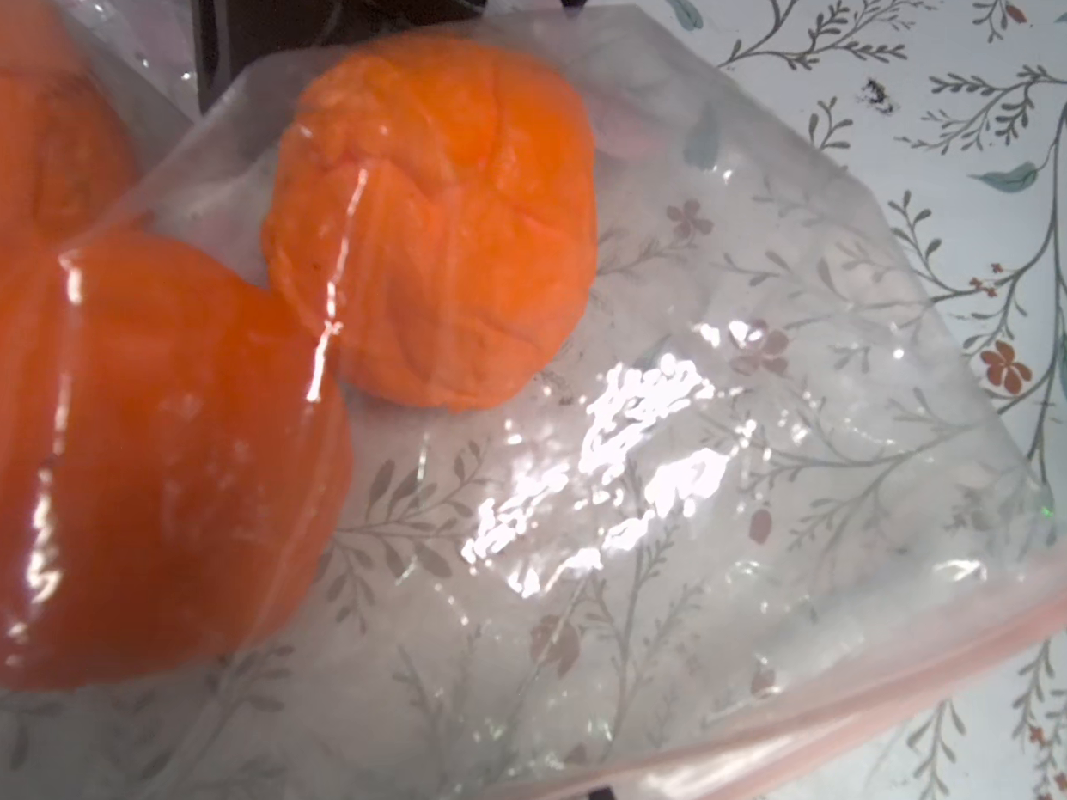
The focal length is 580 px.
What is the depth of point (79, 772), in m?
0.115
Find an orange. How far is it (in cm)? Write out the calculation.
Pixel: (431, 216)
Edges: (275, 187), (594, 256)
Size in the image = √((594 − 275)² + (256 − 187)²) = 326 px
Physical size ≈ 5.5 cm
Depth = focal length × physical size ÷ size in the image = 580 × 5.5 ÷ 326 = 9.8 cm
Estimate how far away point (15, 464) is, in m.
0.073
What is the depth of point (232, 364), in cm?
8.6
